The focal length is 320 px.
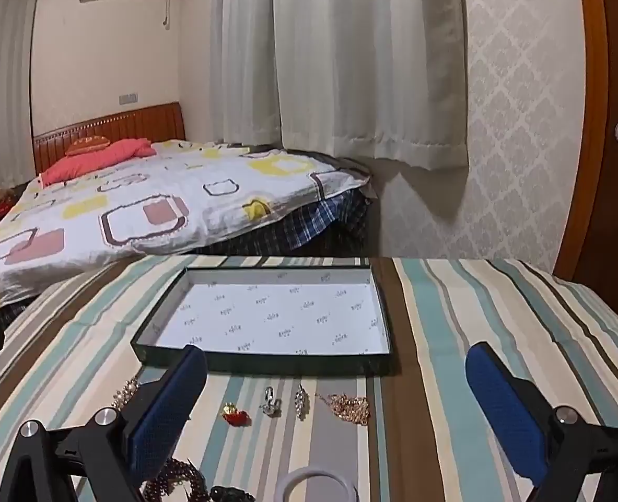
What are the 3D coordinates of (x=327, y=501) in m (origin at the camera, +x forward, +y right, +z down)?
(0.215, 0.012, 0.217)

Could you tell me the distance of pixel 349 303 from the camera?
490mm

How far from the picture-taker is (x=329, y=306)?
1.587 feet

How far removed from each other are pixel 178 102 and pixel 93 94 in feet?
2.722

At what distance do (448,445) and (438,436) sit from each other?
1.5 centimetres

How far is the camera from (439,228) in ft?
3.330

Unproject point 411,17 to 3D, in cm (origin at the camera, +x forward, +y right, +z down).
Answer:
(69.6, 27.6, -66.9)

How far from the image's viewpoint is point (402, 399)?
1.033 feet

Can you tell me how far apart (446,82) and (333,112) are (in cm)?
42.2

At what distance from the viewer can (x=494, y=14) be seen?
23.57 inches

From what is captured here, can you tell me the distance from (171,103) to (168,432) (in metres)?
3.037

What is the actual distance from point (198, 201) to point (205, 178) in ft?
0.601

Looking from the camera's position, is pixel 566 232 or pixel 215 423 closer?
pixel 215 423

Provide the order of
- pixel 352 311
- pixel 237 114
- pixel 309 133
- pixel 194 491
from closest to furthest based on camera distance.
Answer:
pixel 194 491
pixel 352 311
pixel 309 133
pixel 237 114

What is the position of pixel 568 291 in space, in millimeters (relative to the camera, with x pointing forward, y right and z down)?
(460, 495, 75)

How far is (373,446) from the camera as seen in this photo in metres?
0.265

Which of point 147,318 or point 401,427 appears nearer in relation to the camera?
point 401,427

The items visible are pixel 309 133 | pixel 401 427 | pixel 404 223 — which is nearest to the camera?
pixel 401 427

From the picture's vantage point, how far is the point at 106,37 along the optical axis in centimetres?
186.1

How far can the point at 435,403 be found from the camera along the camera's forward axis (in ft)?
0.994

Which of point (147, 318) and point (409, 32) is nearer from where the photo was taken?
point (147, 318)

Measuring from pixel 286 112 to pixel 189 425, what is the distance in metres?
1.322

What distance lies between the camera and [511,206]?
2.593 ft
